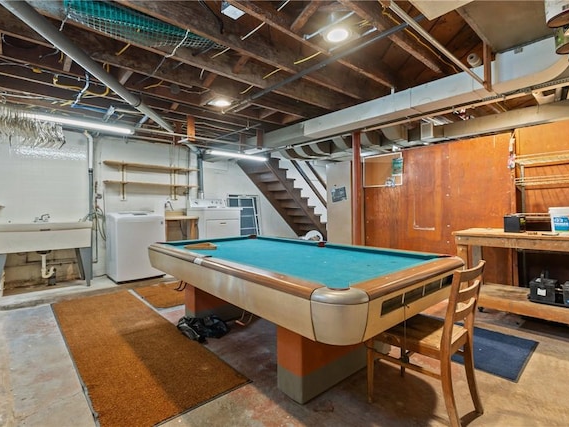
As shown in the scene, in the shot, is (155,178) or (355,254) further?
(155,178)

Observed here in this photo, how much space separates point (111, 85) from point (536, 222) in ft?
15.1

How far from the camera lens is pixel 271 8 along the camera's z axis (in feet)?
6.85

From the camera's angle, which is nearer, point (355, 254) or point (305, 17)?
point (305, 17)

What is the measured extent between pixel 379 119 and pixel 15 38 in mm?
3557

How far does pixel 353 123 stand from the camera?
368 centimetres

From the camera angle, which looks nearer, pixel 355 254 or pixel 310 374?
pixel 310 374

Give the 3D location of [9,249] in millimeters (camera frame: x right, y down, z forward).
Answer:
(-3724, 488, 4011)

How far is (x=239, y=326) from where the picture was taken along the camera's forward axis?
304cm

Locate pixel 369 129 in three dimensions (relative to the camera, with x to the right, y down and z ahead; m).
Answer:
(1.10, -1.09, 3.96)

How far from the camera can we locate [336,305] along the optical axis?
1241 mm

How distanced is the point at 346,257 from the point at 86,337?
2481mm

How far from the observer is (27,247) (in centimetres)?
419

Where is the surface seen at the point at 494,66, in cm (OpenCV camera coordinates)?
(172, -120, 252)

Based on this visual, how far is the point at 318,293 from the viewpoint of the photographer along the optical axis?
1310 millimetres

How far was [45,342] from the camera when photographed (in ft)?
8.77

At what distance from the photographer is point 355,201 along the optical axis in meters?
4.41

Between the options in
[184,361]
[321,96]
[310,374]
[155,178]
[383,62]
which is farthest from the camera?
[155,178]

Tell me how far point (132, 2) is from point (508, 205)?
402 centimetres

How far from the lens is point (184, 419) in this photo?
66.6 inches

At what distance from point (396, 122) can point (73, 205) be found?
5.22 meters

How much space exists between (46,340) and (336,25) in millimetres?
3612

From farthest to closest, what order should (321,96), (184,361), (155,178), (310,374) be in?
1. (155,178)
2. (321,96)
3. (184,361)
4. (310,374)
